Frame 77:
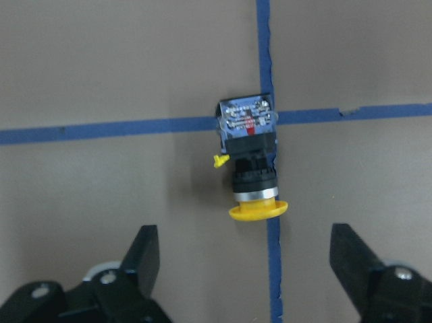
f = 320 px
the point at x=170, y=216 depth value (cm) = 22.1
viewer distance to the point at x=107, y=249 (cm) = 21.6
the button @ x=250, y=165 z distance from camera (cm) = 20.0
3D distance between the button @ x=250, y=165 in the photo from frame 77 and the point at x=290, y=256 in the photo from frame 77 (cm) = 8.5
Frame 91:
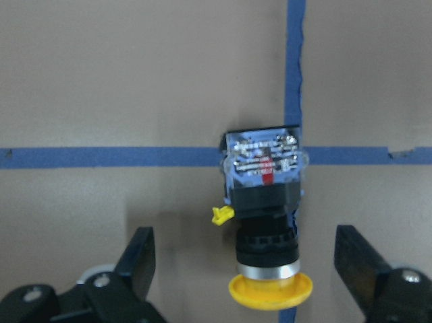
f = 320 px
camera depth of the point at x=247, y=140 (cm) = 13.6
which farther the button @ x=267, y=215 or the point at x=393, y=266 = point at x=393, y=266
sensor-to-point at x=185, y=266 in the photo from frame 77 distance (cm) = 22.4
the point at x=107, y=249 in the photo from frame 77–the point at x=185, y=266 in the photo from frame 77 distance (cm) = 5.5
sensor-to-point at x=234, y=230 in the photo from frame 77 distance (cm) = 22.8
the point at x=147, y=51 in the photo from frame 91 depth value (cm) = 15.6
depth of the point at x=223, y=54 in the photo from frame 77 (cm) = 21.9
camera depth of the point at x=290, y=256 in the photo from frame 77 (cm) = 23.5
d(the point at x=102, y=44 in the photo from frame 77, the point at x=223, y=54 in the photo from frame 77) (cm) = 8.0
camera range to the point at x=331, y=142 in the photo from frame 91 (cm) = 16.9
